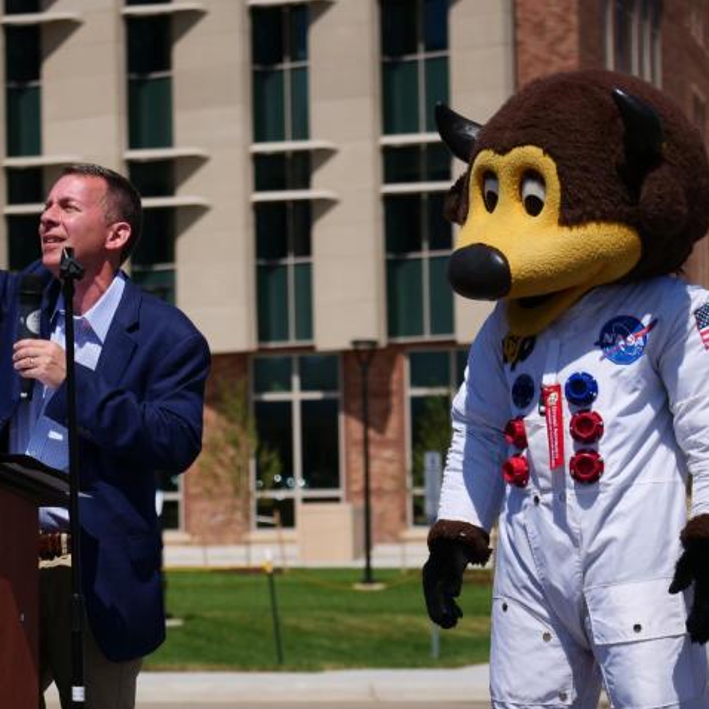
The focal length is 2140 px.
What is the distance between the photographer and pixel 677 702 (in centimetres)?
540

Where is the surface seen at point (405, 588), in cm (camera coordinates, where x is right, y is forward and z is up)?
(68, 2851, -311)

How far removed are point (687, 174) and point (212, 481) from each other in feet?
122

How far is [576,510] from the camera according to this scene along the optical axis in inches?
219

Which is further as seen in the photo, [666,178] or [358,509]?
[358,509]

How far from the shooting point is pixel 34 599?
5488mm

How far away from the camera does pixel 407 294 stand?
1672 inches

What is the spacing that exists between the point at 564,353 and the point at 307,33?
37.6 m

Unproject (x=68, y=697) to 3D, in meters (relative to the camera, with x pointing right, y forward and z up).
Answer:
(-0.76, 5.68, -0.91)

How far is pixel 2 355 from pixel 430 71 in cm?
3671

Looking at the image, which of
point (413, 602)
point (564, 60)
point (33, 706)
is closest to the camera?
point (33, 706)

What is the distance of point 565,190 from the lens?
5.76 meters

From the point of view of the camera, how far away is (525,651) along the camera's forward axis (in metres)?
5.59

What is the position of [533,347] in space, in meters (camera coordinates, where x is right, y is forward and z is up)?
(0.48, 5.79, 0.02)

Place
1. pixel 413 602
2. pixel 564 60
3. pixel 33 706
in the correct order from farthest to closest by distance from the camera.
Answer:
pixel 564 60
pixel 413 602
pixel 33 706

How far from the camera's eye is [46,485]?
213 inches

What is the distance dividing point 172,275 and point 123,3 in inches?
220

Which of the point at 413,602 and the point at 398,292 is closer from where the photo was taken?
the point at 413,602

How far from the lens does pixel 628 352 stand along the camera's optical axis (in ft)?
18.5

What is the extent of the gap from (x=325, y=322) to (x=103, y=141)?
5.89 metres

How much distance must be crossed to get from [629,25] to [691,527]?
40.0 m

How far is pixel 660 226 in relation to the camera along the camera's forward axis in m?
5.70

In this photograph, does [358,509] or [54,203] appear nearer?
[54,203]
